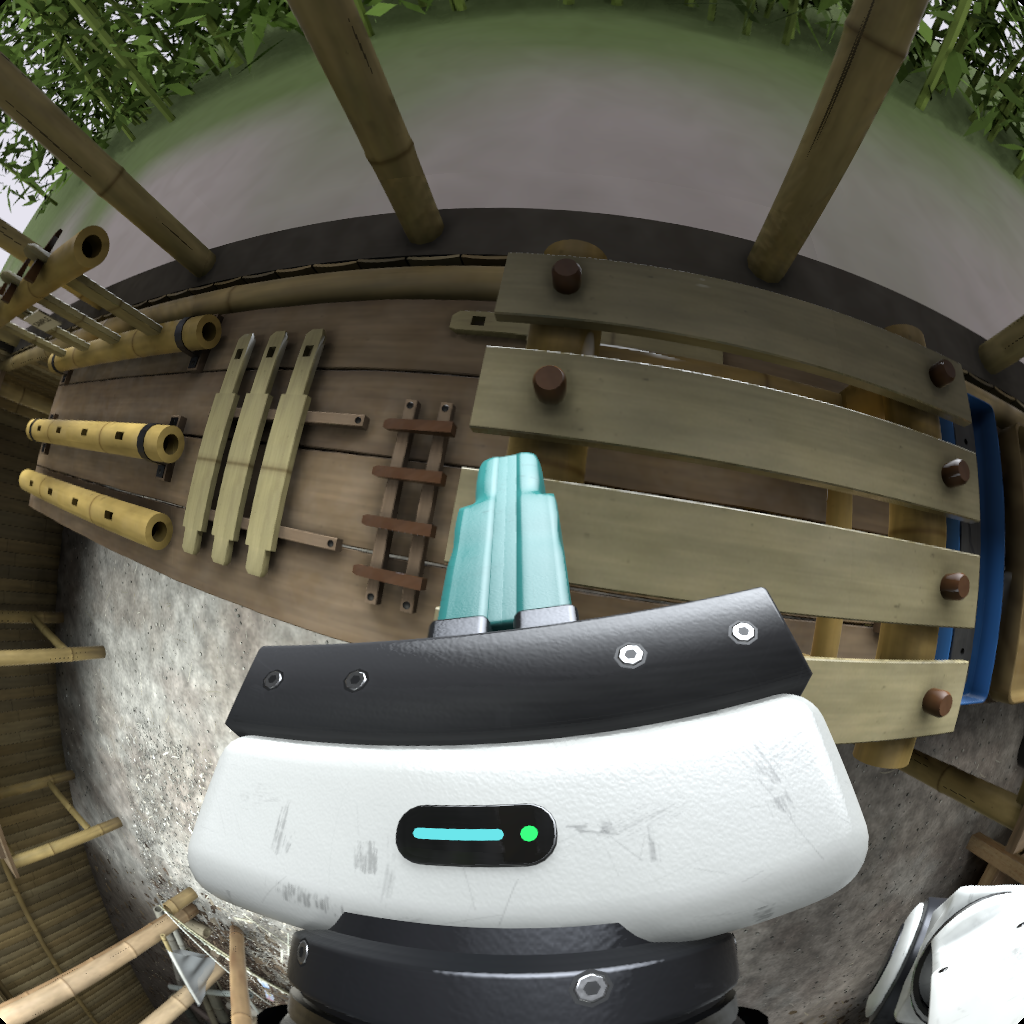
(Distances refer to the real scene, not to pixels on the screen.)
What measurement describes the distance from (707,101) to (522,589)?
2.628m

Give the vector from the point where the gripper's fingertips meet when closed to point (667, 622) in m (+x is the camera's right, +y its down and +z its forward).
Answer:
(0.023, 0.025, -0.091)

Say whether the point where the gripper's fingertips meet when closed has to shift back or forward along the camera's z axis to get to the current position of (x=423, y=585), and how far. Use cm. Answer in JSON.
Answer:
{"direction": "forward", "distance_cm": 19.9}

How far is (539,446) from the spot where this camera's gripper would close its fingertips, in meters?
0.056

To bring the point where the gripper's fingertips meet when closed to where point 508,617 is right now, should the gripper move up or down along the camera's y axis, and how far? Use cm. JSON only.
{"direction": "down", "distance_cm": 2.9}

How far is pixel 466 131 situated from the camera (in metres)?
1.433

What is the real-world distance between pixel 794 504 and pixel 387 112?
50.6 centimetres

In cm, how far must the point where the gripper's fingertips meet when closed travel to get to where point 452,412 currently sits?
25.3

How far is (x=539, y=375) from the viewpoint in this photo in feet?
0.598

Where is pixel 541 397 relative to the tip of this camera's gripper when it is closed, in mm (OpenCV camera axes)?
(12, -43, 35)

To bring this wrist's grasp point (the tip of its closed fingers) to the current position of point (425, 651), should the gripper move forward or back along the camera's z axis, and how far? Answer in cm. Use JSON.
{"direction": "back", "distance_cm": 8.6}

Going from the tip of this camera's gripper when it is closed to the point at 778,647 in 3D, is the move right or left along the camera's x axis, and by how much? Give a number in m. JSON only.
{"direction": "right", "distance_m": 0.038}

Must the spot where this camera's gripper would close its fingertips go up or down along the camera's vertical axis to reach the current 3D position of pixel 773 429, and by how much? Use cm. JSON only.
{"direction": "up", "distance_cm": 3.2}

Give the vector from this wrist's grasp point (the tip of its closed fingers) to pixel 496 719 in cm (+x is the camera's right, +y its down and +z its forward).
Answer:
(-0.3, 3.6, -9.9)

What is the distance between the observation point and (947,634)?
0.266m

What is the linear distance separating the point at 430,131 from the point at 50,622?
3.098 m

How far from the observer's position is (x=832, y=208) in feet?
3.808

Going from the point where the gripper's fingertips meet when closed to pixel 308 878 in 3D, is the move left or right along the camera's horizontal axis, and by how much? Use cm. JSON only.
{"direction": "left", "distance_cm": 2.6}

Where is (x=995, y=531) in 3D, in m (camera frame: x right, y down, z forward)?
(0.560, 0.023, 0.275)

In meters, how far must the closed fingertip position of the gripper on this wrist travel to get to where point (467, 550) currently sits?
0.053
